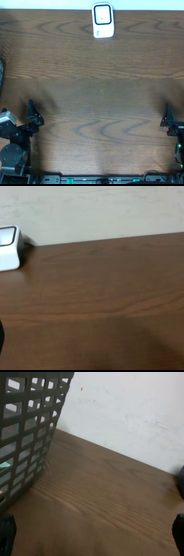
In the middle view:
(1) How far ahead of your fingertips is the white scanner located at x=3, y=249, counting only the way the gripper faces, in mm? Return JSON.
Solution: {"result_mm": 362}
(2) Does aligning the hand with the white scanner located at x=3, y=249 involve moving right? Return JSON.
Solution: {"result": false}
